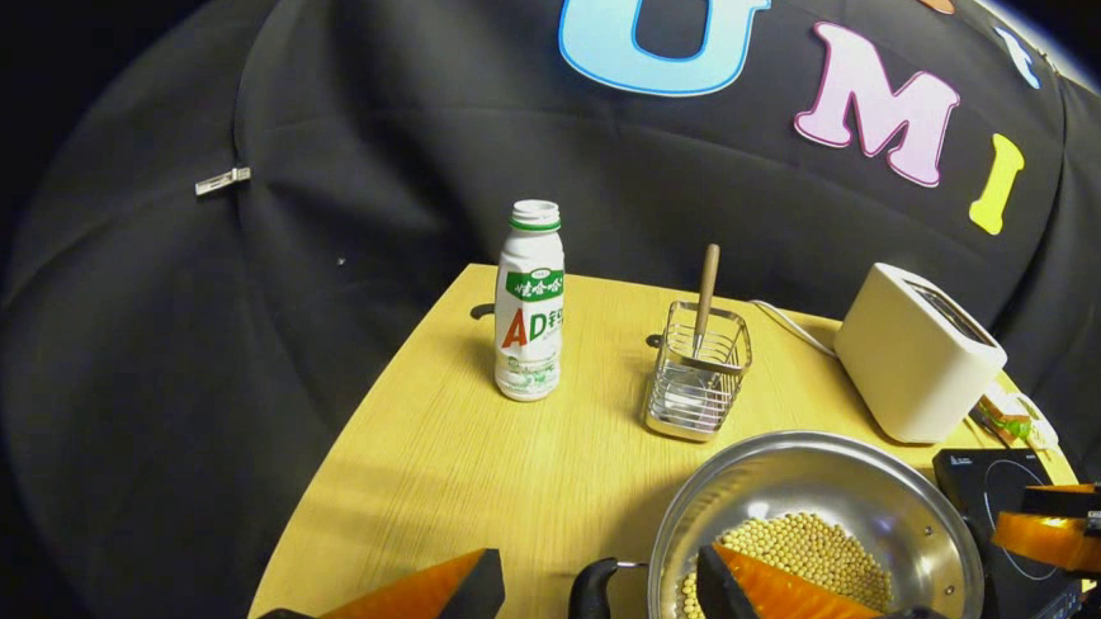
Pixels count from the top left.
Prompt: If a robot misplaced the cream toaster onto the bottle at (529, 303)'s location, which direction in the image fixes it, right or left?
Response: Right.

Prompt: If the image were flipped only top to bottom, which side of the cream toaster would the bottle at (529, 303) be on, left or right?
Response: Left.

